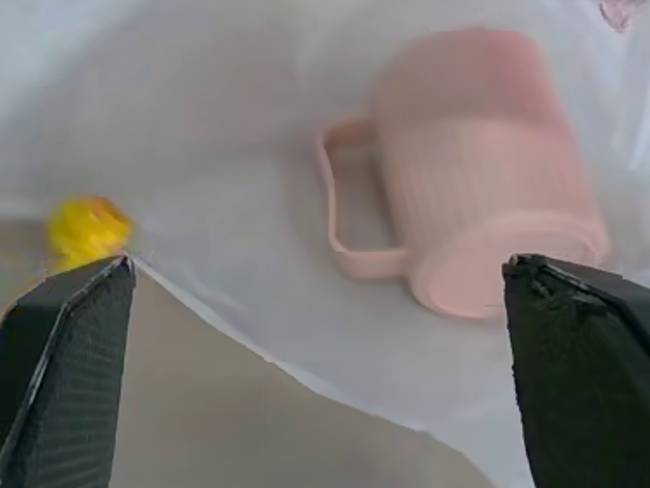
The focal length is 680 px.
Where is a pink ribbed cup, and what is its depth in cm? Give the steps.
Position in the image: (483, 173)
Edge pixels: (329, 225), (571, 134)
Apparent span = sqrt((571 - 329)^2 + (225 - 134)^2) = 259 px
Physical span ≈ 9.4 cm
Depth = focal length * physical span / apparent span = 680 * 9.4 / 259 = 24.7 cm
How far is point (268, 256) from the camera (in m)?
0.261
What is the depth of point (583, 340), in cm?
7.4
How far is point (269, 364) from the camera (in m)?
0.230
